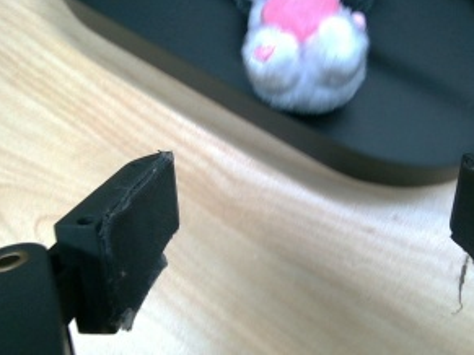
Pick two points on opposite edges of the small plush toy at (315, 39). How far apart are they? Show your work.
Actual span ≈ 4.9 cm
Opposite edges: (245, 39), (367, 39)
Apparent span = 367 - 245 = 122 px
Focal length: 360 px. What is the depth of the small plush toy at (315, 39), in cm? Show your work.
Distance = focal length * actual span / apparent span = 360 * 4.9 / 122 = 14.5 cm
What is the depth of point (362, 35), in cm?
13.9
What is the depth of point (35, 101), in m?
0.183
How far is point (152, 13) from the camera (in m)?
0.205
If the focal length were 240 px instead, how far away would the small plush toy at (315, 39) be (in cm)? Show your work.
Distance = focal length * actual span / apparent span = 240 * 4.9 / 122 = 9.6 cm
